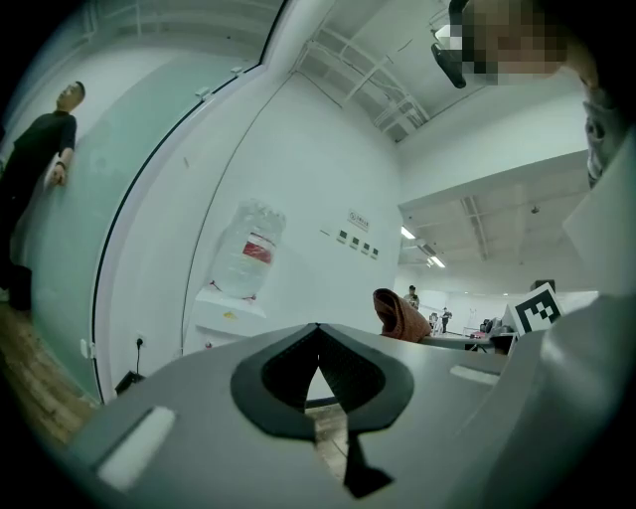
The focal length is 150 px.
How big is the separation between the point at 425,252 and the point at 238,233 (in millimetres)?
4447

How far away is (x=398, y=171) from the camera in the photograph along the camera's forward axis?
1648mm

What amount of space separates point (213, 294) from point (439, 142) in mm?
2427

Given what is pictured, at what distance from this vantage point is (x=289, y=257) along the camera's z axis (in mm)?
928

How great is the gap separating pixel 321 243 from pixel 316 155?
2.314 ft

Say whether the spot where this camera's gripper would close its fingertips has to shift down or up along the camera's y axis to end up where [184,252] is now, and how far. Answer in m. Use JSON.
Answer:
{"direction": "up", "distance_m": 0.056}

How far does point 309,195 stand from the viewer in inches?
40.09

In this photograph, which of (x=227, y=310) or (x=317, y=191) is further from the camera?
(x=317, y=191)

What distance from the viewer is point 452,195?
3.660ft

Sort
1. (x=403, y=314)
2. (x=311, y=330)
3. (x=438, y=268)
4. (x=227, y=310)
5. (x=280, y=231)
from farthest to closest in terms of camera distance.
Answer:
(x=438, y=268), (x=280, y=231), (x=227, y=310), (x=403, y=314), (x=311, y=330)

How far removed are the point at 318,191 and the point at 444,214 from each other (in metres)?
3.391

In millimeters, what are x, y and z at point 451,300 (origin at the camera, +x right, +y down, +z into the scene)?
(5349, 1925, 4643)

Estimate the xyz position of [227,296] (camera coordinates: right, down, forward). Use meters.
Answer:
(-0.382, 0.188, 0.569)

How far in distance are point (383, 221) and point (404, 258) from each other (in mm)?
3937

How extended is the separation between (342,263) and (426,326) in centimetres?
97.0

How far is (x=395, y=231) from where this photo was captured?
1.469 metres

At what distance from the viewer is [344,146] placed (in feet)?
4.012

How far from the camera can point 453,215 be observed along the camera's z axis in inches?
104.80

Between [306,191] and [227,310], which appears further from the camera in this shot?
[306,191]

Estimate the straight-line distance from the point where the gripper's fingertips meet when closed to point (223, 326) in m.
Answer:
0.568

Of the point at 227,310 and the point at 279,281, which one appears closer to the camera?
the point at 227,310

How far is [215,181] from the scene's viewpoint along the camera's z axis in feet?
2.393

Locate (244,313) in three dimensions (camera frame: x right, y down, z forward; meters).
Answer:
(-0.281, 0.240, 0.530)

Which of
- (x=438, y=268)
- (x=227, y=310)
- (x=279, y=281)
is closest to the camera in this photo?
(x=227, y=310)

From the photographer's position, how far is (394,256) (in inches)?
56.20

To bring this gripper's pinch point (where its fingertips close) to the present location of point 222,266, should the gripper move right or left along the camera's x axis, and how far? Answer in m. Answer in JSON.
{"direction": "left", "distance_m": 0.399}

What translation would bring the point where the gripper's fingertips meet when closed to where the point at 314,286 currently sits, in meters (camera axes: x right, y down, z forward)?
(-0.025, 0.178, 0.884)
